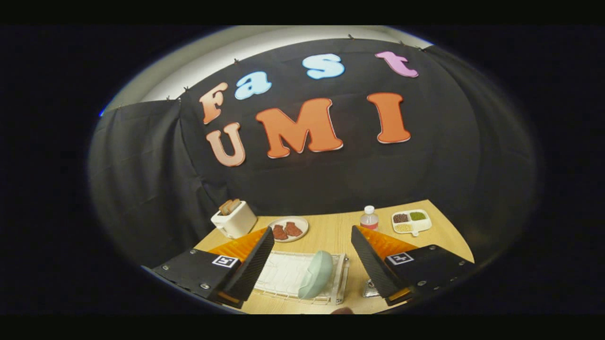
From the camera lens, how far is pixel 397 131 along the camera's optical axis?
425 millimetres

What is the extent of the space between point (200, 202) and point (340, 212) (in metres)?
1.014

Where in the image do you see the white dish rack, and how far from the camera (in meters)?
(283, 274), 0.345 meters

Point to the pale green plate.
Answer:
(315,274)

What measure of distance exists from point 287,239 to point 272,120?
0.578 metres

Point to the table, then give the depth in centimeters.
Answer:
(335, 232), 51.1 centimeters

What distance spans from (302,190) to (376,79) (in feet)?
2.200

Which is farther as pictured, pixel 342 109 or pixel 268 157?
pixel 268 157

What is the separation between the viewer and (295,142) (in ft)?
1.920

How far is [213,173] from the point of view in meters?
0.834

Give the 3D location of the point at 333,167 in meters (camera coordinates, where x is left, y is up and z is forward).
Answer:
(-0.183, 0.024, 0.577)

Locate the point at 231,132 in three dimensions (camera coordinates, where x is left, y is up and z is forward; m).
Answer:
(0.383, 0.245, 0.661)

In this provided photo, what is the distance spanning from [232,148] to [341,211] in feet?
2.449

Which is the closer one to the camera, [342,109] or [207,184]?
[342,109]

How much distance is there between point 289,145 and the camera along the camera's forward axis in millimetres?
597

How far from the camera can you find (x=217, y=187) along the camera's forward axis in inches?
33.80

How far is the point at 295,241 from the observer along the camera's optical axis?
51.4 cm

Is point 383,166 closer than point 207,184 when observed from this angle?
Yes

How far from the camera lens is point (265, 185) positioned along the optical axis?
0.709m

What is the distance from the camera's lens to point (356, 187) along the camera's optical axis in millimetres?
570
